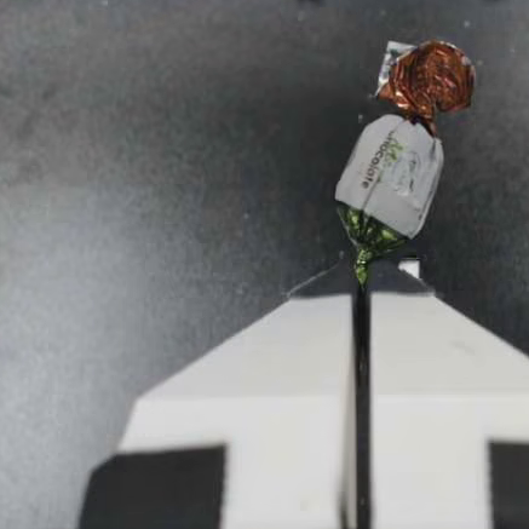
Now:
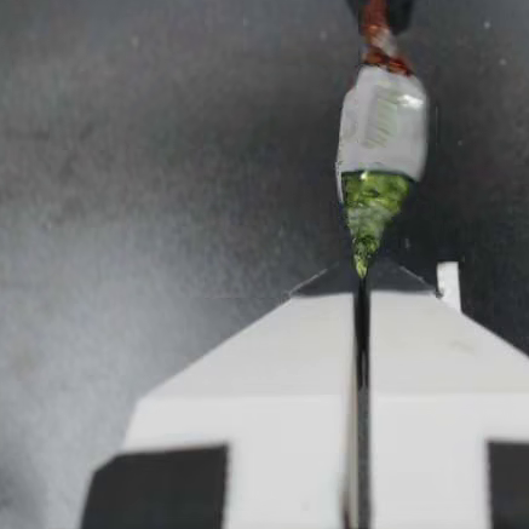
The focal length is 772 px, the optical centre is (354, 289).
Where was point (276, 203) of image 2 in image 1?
[242, 185]
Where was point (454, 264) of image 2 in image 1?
[416, 262]
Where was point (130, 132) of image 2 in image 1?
[95, 96]
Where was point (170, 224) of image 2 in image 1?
[131, 197]
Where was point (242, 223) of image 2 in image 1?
[206, 202]
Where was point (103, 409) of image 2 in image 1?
[51, 381]
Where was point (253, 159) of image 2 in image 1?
[222, 137]
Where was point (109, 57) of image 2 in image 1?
[78, 14]
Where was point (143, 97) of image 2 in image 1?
[111, 60]
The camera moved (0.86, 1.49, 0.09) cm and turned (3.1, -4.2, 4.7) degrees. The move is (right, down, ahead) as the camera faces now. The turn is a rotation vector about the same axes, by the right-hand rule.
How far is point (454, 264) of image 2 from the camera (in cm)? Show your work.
Match in image 1: (416, 262)
Lens distortion: small
Without the rotation = (416, 262) rotated by (-3.1, 4.2, -4.7) degrees = (473, 296)
Disparity in y = 296 - 264 = 32 px
Pixels from centre = 296 - 289 = 7 px
Depth = (focal length × move down - pixels from centre × move ahead) / disparity = (772 × 1.49 - 7 × 0.09) / 32 = (1150.28 - 0.63) / 32 = 1149.65 / 32 = 35.9 cm
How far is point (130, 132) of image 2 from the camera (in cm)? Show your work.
Match in image 1: (95, 96)
Lens distortion: small
Without the rotation = (95, 96) rotated by (-3.1, 4.2, -4.7) degrees = (146, 162)
Disparity in y = 162 - 132 = 30 px
Pixels from centre = 162 - 289 = -127 px
Depth = (focal length × move down - pixels from centre × move ahead) / disparity = (772 × 1.49 - (-127) × 0.09) / 30 = (1150.28 - (-11.43)) / 30 = 1161.71 / 30 = 38.7 cm
